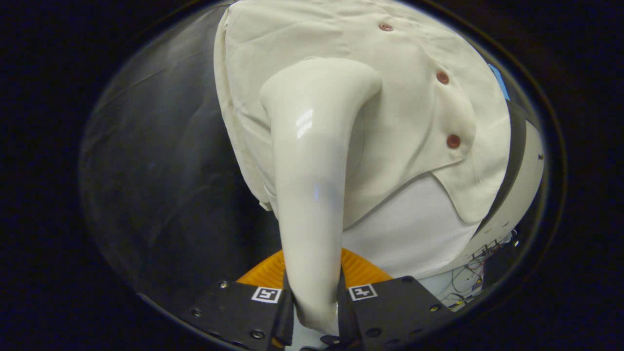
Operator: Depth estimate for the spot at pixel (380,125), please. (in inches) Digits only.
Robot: 5.0
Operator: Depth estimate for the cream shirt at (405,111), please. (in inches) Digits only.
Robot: 4.5
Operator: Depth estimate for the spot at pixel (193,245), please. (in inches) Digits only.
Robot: 10.1
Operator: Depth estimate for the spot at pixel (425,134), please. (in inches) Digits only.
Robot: 4.6
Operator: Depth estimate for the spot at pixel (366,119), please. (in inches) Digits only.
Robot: 5.1
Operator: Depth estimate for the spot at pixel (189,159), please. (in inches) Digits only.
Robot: 9.5
